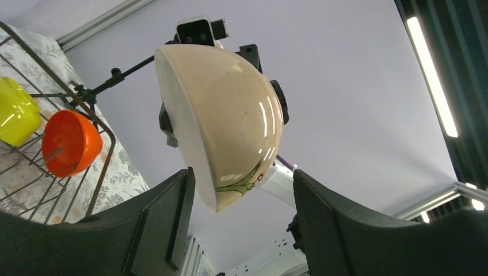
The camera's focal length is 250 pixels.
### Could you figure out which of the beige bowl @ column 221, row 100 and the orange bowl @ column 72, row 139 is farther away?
The orange bowl.

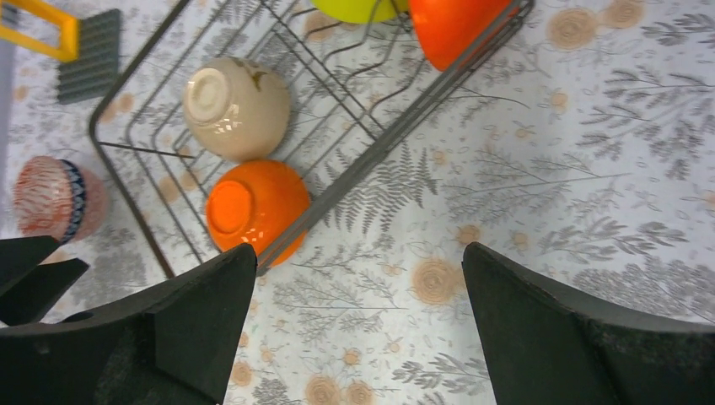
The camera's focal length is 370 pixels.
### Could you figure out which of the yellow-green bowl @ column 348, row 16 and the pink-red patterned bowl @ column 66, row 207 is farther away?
The pink-red patterned bowl.

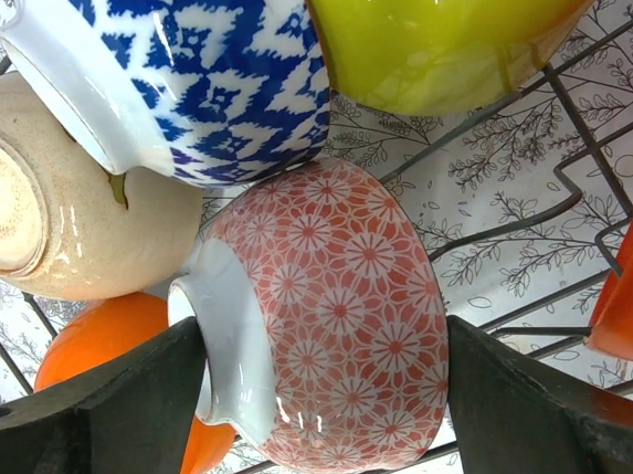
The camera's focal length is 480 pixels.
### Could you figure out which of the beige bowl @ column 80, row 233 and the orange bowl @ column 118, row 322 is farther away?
The orange bowl.

